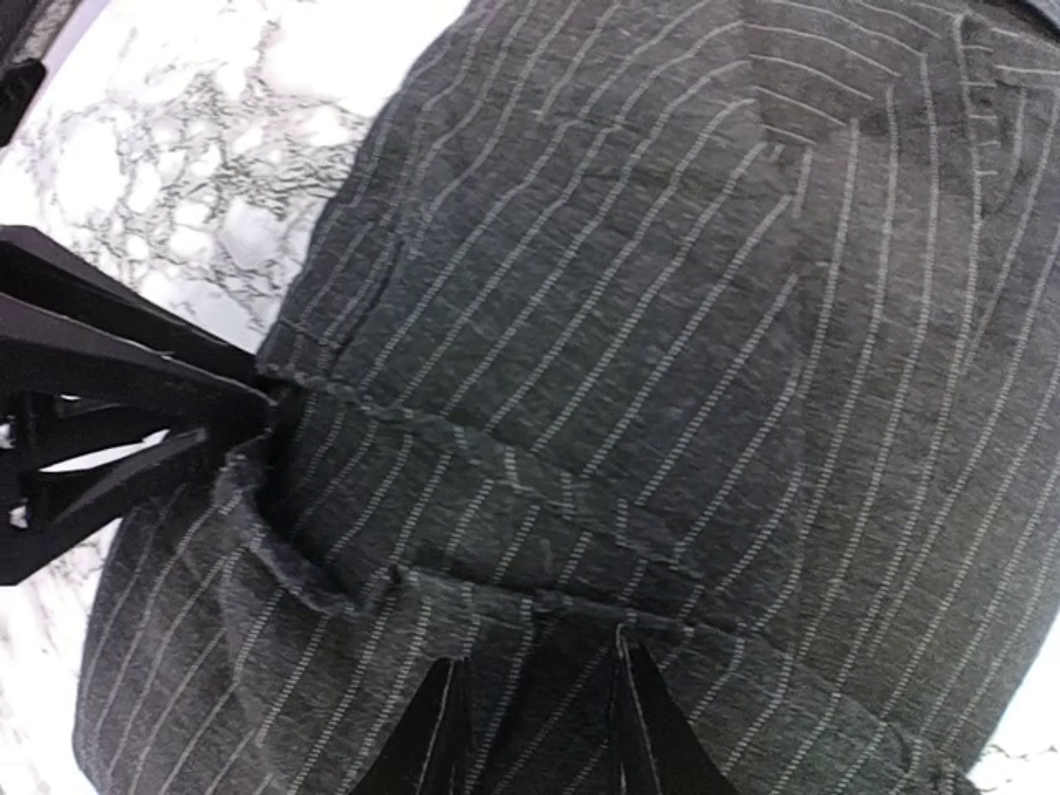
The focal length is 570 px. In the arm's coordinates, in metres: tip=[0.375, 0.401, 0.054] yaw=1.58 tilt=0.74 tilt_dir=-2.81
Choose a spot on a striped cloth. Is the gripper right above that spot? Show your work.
Striped cloth: at (664, 340)
Going straight down, the gripper lands at: (534, 671)
Error right in the picture ≈ 0.028 m
Error up in the picture ≈ 0.064 m
Picture right, in the arm's axes = (cos(yaw), sin(yaw)) = (cos(1.58), sin(1.58)) = (-0.009, 1.000)
Picture up, in the arm's axes = (-sin(yaw), cos(yaw)) = (-1.000, -0.009)
Move = error right × picture right + error up × picture up = 0.028 × (-0.009, 1.000) + 0.064 × (-1.000, -0.009) = (-0.064, 0.027) m
Goal = tip + move = (0.375, 0.401) + (-0.064, 0.027) = (0.311, 0.428) m
Distance to move = √((-0.064)² + 0.027²) = 0.069 m
Lined up (within 0.02 m)? 0.069 ≥ 0.02, so no
